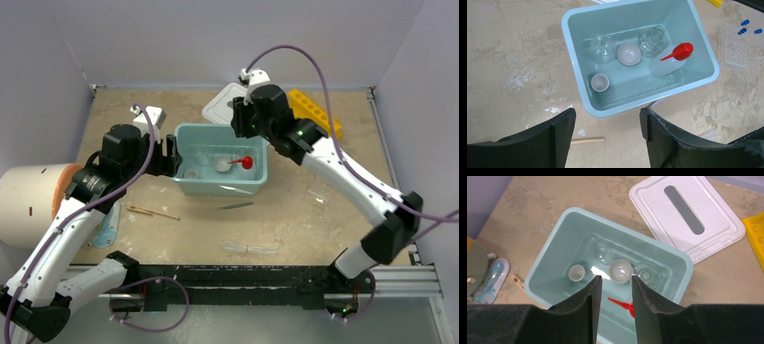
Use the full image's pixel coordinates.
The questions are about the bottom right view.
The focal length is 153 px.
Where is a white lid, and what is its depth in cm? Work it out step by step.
Location: (686, 214)
Endpoints: (653, 233), (717, 193)
Span in the image = √((717 − 653)² + (233 − 193)²) = 75 px
Actual span ≈ 21.2 cm
Distance = focal length × actual span / span in the image = 153 × 21.2 / 75 = 43.2 cm
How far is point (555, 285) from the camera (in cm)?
39.4
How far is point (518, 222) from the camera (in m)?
0.518
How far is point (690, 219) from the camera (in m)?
0.419
